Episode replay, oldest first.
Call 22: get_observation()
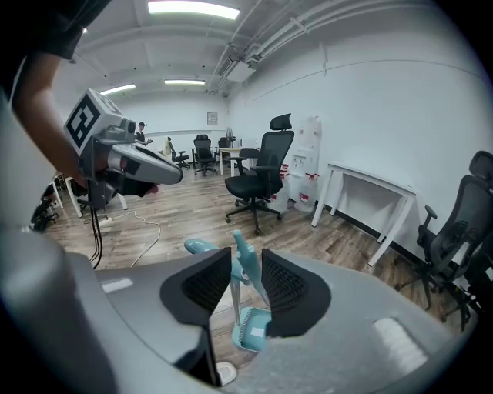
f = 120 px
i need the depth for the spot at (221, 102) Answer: approx. 3.92 m
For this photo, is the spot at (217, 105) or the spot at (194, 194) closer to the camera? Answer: the spot at (194, 194)
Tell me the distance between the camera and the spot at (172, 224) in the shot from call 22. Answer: approx. 1.19 m
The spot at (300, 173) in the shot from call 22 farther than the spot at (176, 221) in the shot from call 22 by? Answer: approx. 0.31 m
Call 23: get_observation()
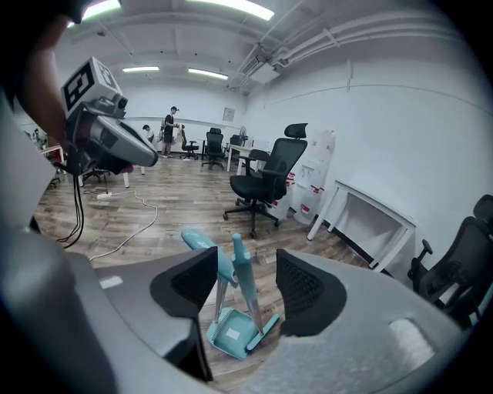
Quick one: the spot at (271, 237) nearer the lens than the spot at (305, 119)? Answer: yes
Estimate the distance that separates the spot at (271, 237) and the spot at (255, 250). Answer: approx. 0.27 m
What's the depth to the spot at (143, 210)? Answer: approx. 1.09 m
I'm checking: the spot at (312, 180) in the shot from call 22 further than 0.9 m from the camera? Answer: yes
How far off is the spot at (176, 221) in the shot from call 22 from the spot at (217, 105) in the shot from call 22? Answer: approx. 4.73 m
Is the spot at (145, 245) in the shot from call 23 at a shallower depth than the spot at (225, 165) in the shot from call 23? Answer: yes
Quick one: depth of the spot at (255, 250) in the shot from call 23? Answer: approx. 0.98 m
